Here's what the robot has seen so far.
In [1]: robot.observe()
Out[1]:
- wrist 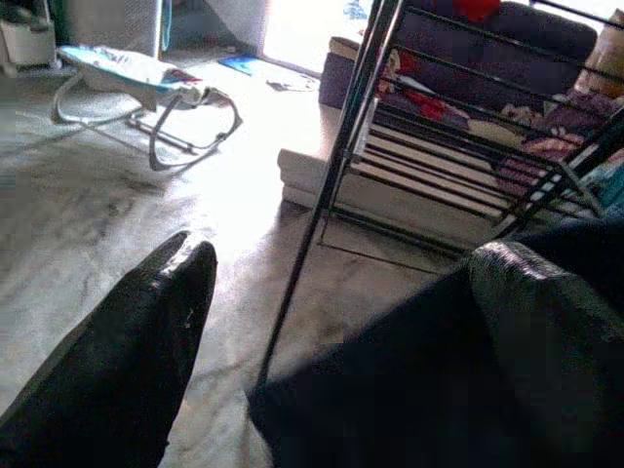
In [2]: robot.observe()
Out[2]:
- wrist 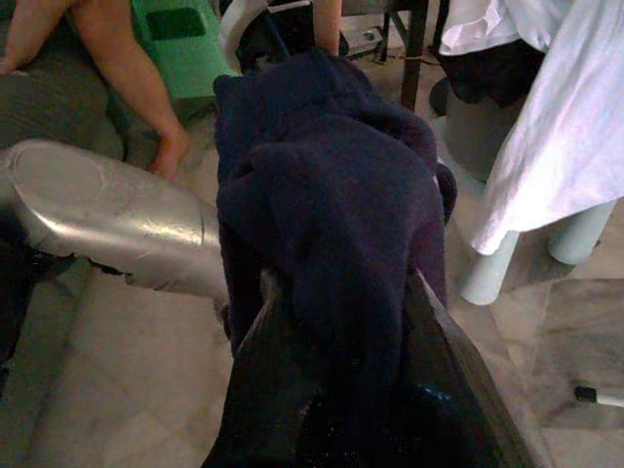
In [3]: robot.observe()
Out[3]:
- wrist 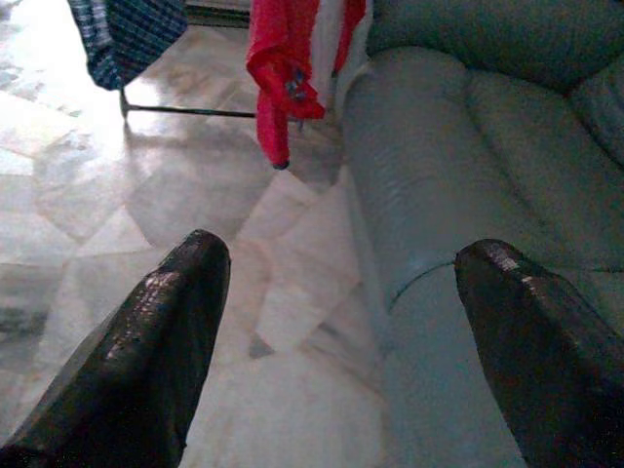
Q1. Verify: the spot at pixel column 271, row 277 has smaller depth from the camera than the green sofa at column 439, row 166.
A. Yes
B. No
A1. B.

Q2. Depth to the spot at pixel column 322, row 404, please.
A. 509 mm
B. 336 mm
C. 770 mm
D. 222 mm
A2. C.

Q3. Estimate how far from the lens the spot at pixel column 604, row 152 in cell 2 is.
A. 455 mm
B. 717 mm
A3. A.

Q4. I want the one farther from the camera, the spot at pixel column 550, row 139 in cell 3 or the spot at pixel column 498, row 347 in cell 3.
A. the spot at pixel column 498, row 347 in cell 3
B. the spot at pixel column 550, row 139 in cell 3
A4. B.

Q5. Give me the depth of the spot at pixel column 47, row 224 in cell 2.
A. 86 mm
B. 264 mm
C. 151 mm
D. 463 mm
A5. B.

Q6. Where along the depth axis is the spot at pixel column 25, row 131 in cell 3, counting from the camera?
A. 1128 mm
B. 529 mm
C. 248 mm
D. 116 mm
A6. A.

